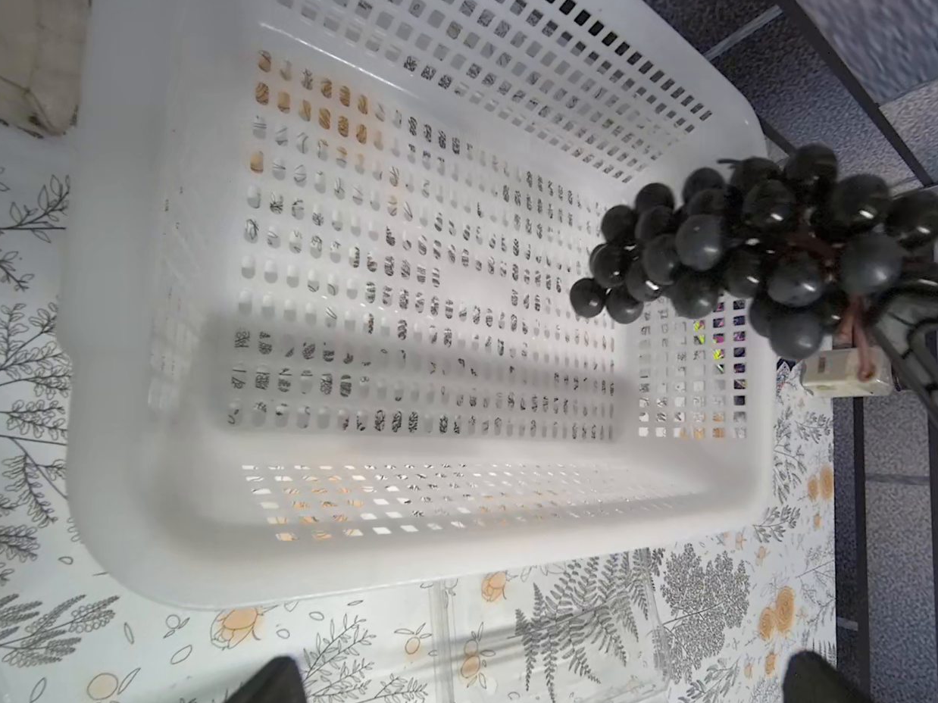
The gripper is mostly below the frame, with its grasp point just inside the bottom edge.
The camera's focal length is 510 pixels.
Tell me whether the white basket at column 492, row 435 is left or right of the end effector.
(1) right
(2) left
2
find the forward offset of the white basket at column 492, row 435 from the fingertips along the tool axis
(1) 8 cm
(2) 13 cm
(3) 33 cm
(4) 21 cm
4
